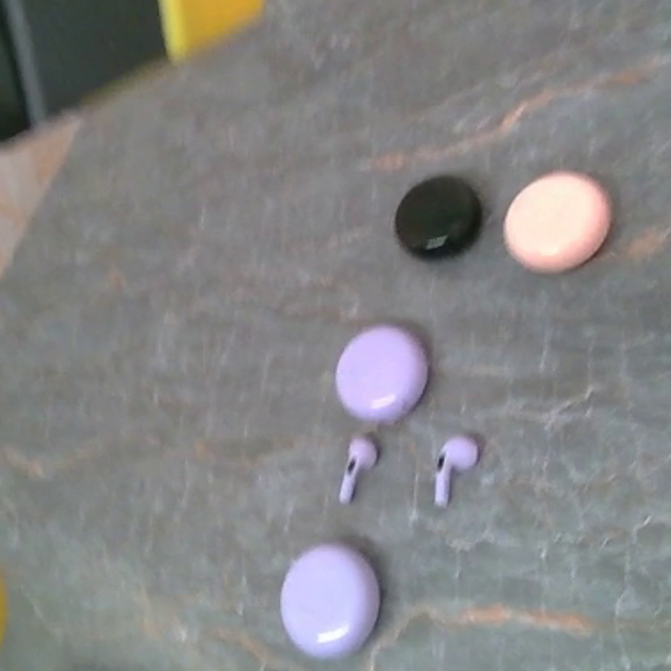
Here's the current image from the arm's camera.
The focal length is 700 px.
Q1. What distance along the pointing axis separates the jaws from the lilac disc at pixel (331, 591) in cm? Reply in plain English.
A1. Only counting the approach direction, the lilac disc at pixel (331, 591) is forward of the fingertip plane by 16.2cm.

Q2. What is the current distance between the fingertips and the lilac earbud at pixel (463, 448) in cm? Reply in plain English.
A2. Distance from the fingertips to the lilac earbud at pixel (463, 448): 23.2cm.

Q3. How far do the fingertips need to slide left or right to match up with the lilac disc at pixel (331, 591) in cm? Reply in plain English.
A3. The side-to-side move that centers the gripper on the lilac disc at pixel (331, 591) is 0.7cm to the left.

